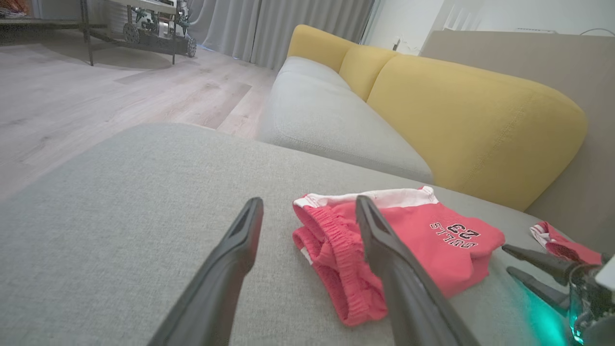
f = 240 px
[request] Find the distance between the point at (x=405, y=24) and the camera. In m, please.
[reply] I'd estimate 2.035 m.
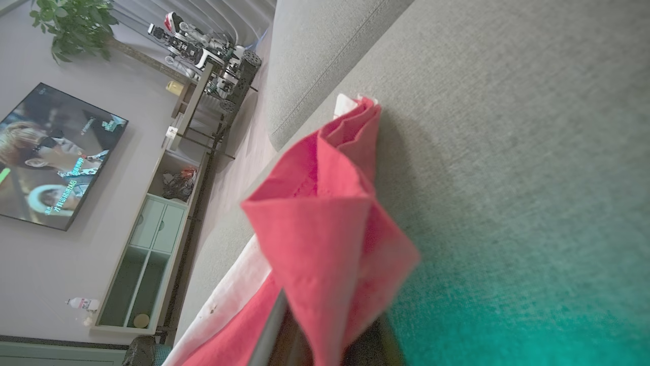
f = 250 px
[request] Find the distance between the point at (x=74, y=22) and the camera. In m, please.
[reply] I'd estimate 2.219 m.
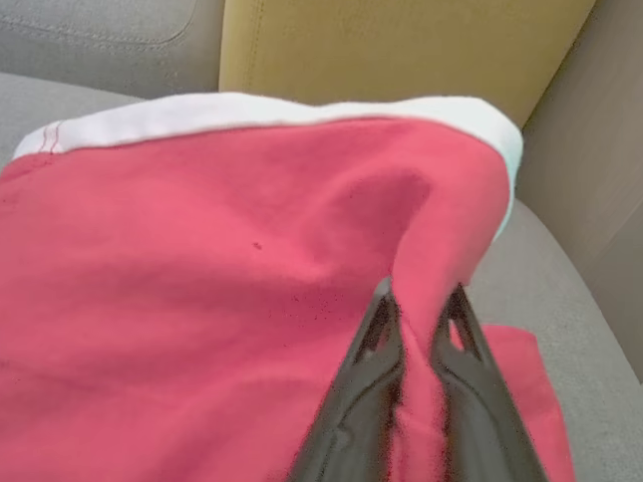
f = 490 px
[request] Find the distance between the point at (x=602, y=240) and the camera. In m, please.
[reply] I'd estimate 0.409 m.
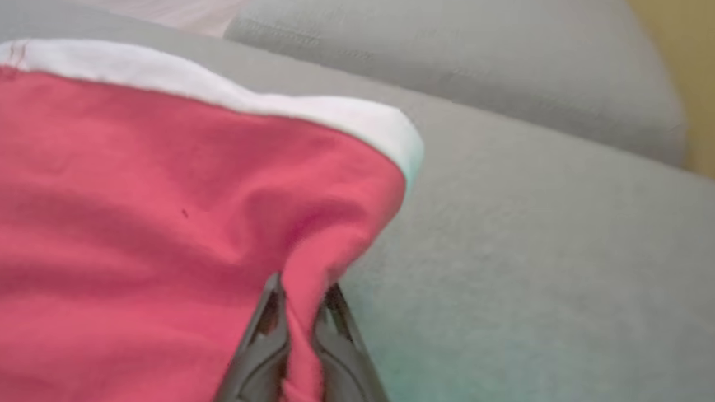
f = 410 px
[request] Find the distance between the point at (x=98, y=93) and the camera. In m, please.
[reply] I'd estimate 0.126 m.
